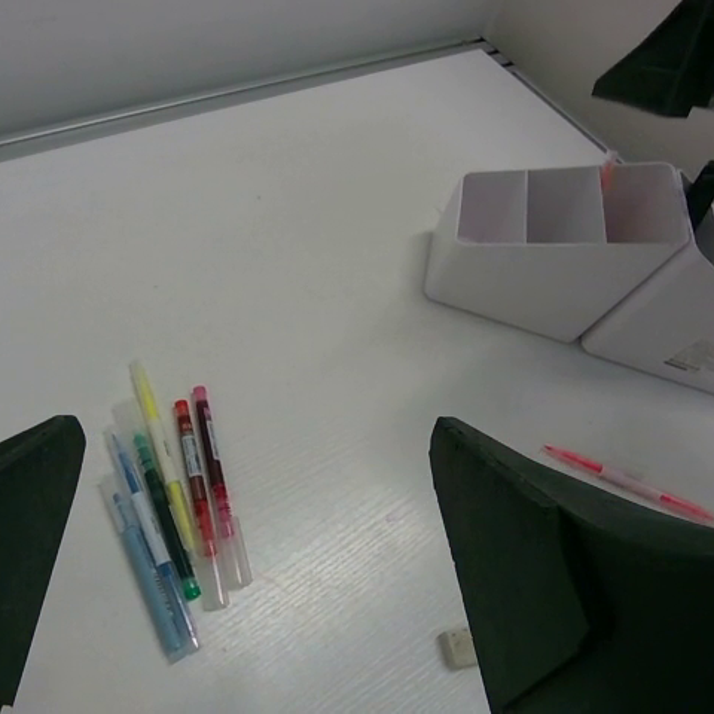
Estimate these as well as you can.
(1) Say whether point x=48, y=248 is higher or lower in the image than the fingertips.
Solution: higher
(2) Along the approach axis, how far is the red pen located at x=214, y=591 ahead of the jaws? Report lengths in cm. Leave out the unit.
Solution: 3.4
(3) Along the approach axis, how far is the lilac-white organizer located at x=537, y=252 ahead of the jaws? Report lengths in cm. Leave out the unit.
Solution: 25.8
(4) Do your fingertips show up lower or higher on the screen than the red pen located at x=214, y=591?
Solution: higher
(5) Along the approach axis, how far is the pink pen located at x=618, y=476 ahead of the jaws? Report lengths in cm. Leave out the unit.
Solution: 12.9
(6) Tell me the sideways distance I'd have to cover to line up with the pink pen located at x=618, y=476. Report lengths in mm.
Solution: 266 right
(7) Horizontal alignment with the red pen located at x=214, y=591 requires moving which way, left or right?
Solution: left
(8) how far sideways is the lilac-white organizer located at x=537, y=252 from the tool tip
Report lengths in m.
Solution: 0.202 right
